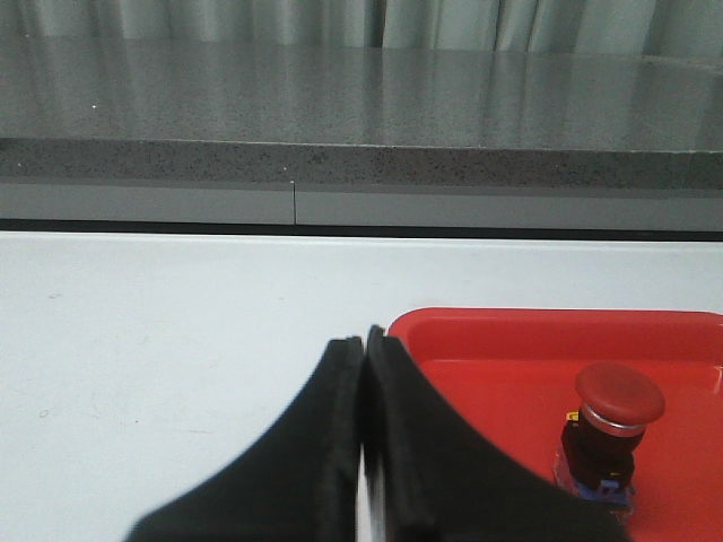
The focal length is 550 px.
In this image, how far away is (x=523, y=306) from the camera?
18.05 inches

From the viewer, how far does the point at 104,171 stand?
1.716 ft

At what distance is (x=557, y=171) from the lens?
525 mm

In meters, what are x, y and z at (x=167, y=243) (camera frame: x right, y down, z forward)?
(-0.189, -0.003, 0.540)

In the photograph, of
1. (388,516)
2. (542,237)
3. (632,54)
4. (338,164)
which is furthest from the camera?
(632,54)

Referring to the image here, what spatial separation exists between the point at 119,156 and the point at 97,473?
0.308 m

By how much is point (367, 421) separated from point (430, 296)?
1.204 ft

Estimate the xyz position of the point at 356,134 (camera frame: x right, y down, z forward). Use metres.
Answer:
(-0.006, -0.109, 0.544)

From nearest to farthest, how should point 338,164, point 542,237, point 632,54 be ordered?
point 338,164 → point 542,237 → point 632,54

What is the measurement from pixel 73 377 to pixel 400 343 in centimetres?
32.7

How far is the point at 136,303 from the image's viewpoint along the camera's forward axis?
44.7 centimetres

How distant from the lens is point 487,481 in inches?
2.64

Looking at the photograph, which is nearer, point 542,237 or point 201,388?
point 201,388

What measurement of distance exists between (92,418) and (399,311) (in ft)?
0.751

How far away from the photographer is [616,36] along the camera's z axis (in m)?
1.116

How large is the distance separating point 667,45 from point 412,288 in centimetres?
101.0

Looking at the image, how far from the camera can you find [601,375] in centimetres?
26.4

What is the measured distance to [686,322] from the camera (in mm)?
391

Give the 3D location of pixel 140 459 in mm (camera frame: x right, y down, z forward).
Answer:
(-124, 119, 312)

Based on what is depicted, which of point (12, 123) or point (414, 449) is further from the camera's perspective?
point (12, 123)

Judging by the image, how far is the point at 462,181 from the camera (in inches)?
20.86

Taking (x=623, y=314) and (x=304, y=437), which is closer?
(x=304, y=437)

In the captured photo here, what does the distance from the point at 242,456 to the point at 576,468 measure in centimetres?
24.4
